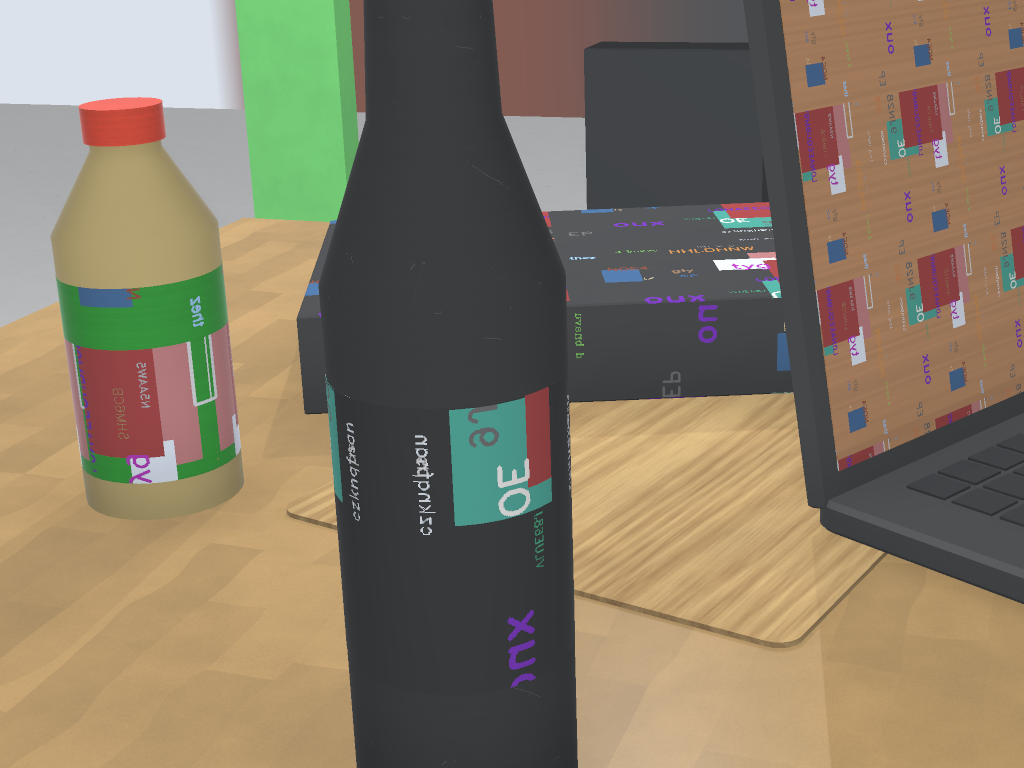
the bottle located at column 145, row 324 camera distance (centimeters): 55.8
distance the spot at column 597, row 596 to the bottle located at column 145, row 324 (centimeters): 19.3
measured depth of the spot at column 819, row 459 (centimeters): 54.0
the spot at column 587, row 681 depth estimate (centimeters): 45.9
